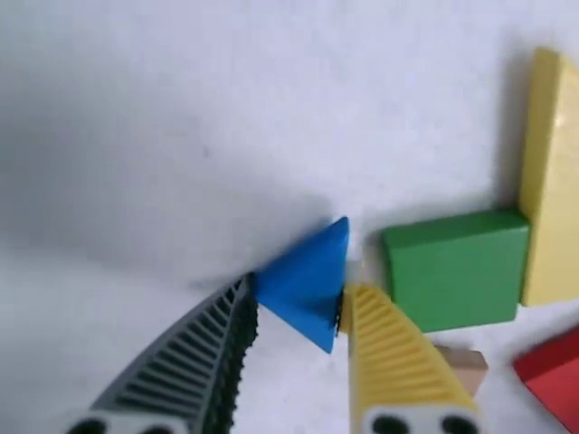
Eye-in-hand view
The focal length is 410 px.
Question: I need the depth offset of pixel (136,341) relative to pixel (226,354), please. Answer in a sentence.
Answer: It's 39mm deeper.

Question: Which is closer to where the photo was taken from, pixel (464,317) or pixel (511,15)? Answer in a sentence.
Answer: Pixel (511,15) is in front.

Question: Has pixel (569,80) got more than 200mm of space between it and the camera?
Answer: No.

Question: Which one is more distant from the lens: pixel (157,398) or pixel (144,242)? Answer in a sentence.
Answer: Pixel (144,242) is deeper.

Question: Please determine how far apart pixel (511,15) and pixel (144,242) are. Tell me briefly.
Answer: Looks like 101mm.

